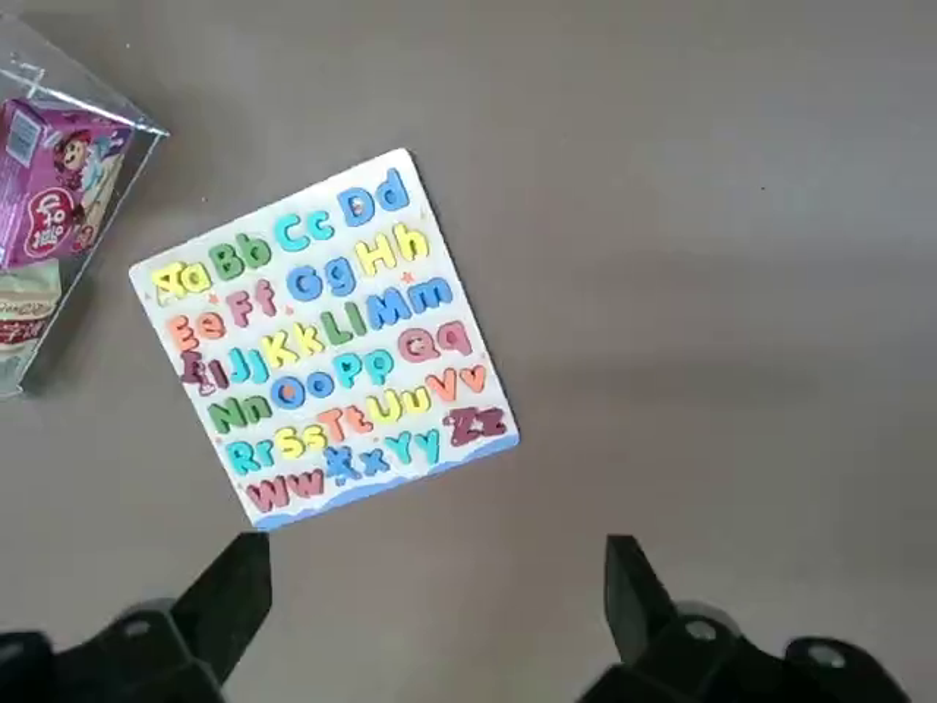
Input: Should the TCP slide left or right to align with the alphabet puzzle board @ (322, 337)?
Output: left
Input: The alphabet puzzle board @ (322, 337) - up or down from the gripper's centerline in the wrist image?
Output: up
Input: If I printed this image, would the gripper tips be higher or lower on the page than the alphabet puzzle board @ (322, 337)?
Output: lower
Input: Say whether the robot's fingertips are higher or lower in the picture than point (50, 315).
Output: lower
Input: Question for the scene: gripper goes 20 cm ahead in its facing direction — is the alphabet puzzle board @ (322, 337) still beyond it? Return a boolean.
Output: true
